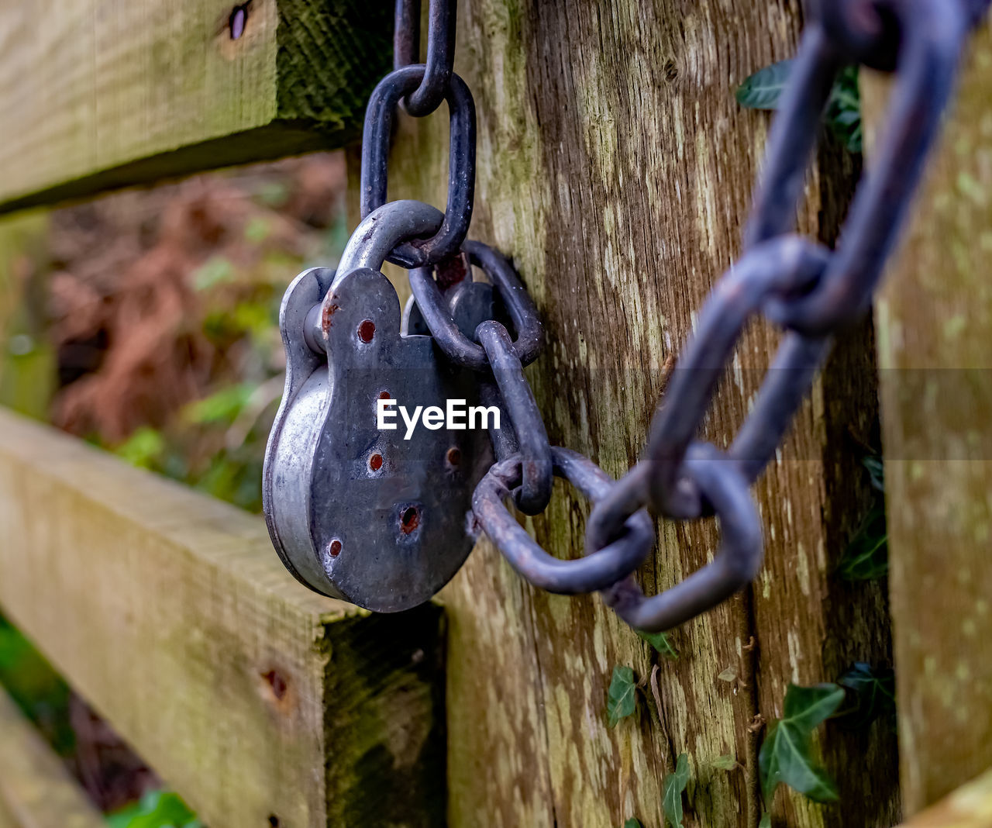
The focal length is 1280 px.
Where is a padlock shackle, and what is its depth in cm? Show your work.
Location: (386, 234)
Edge pixels: (332, 284), (434, 206)
Size in the image = sqrt((434 - 332)^2 + (284 - 206)^2) = 128 px
Physical size ≈ 3.5 cm
Depth = focal length * physical size / size in the image = 1280 * 3.5 / 128 = 35.0 cm
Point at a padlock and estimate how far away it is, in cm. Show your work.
Location: (340, 446)
Edge pixels: (370, 213), (373, 609)
Size in the image = sqrt((373 - 370)^2 + (609 - 213)^2) = 396 px
Physical size ≈ 10.9 cm
Depth = focal length * physical size / size in the image = 1280 * 10.9 / 396 = 35.2 cm
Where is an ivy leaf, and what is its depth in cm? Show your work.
Location: (796, 743)
Edge pixels: (769, 802), (814, 685)
Size in the image = sqrt((814 - 769)^2 + (802 - 685)^2) = 125 px
Physical size ≈ 3.2 cm
Depth = focal length * physical size / size in the image = 1280 * 3.2 / 125 = 32.8 cm
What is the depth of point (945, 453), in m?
0.296
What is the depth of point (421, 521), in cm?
36.3
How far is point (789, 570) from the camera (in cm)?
33.5
